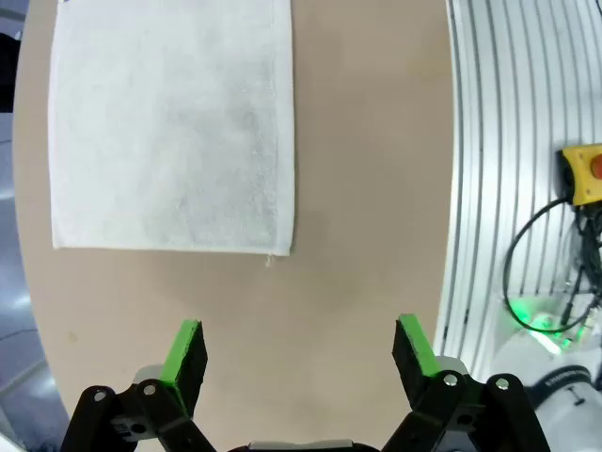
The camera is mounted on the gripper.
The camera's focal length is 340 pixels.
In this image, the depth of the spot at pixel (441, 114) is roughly 11.4 in.
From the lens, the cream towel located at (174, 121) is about 13.0 in away.
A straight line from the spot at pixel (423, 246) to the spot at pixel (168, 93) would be 12.0 in long.
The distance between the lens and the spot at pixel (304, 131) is 12.4 in.
